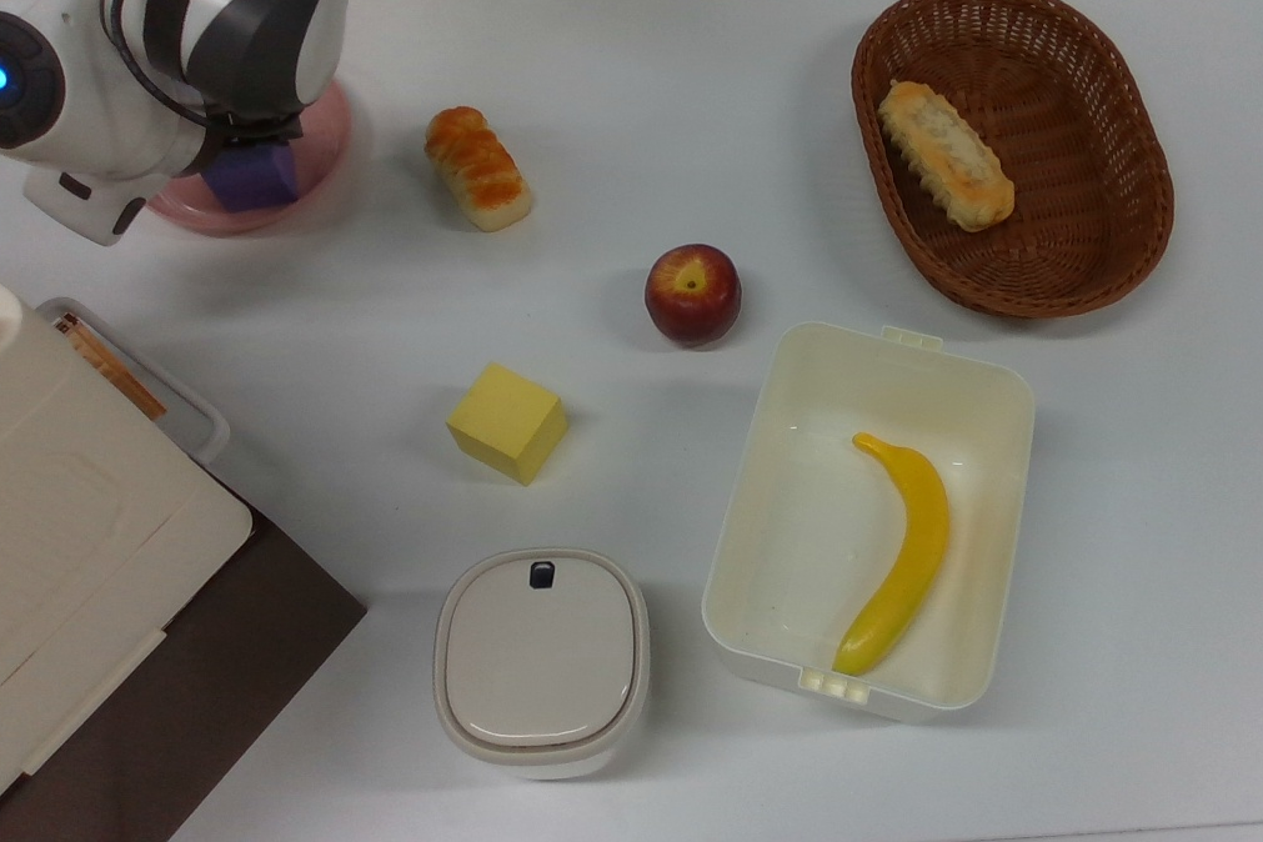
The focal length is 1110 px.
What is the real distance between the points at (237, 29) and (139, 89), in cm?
8.6
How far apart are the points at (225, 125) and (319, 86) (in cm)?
18.8
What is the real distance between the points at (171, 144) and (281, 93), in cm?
12.1
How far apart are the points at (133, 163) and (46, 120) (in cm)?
10.6
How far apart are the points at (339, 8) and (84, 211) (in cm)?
23.7
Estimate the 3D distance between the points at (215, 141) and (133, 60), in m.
0.14
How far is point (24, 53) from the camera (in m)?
0.58
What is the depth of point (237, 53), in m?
0.63
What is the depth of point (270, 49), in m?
0.63
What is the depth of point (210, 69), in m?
0.64
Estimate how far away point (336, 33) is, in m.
0.67
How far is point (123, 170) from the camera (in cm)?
70.7
